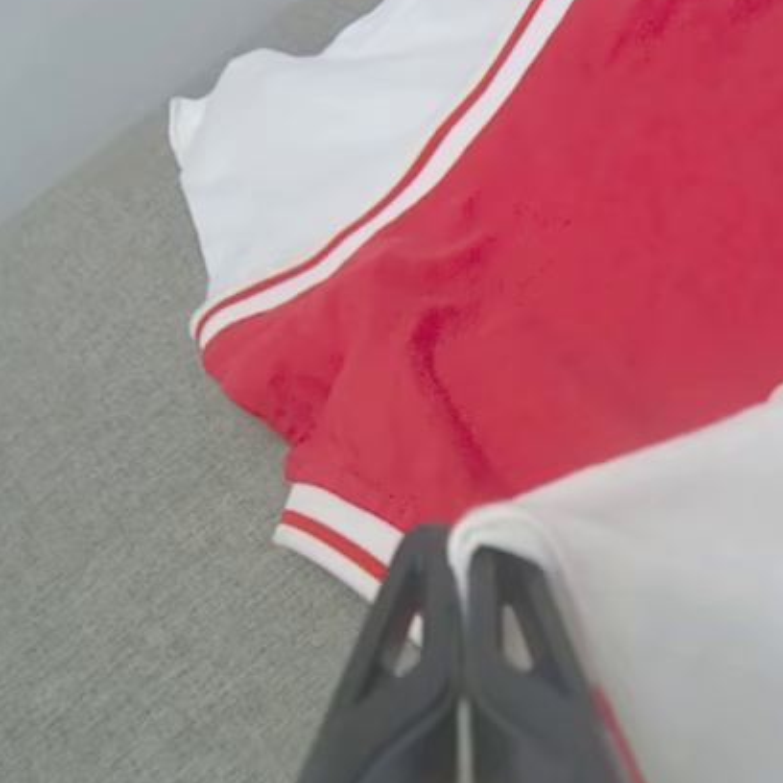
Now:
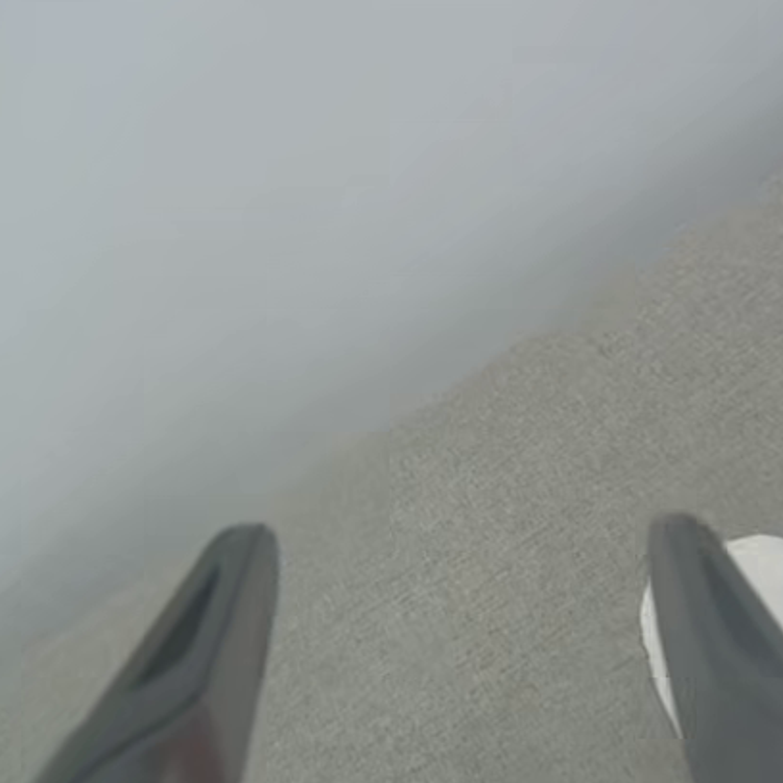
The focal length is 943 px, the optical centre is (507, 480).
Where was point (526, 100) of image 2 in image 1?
out of view
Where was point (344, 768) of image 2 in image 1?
out of view
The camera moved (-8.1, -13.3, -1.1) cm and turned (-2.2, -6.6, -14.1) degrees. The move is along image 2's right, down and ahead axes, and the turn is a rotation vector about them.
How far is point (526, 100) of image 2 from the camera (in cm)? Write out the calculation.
Same point in image 1: out of view, so can't triangulate
Depth ~ 45.4 cm
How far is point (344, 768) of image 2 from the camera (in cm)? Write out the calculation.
Same point in image 1: out of view, so can't triangulate
Depth ~ 30.2 cm
